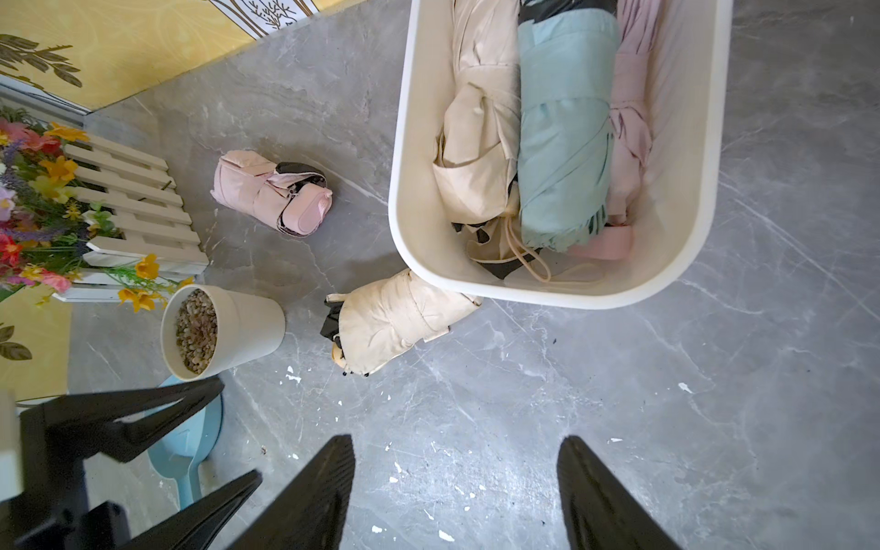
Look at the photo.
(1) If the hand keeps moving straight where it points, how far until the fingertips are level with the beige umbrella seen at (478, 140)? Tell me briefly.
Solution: Around 0.155 meters to go.
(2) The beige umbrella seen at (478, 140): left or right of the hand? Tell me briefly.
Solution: right
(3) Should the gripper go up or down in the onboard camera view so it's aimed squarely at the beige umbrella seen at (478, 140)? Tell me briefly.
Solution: Shift up.
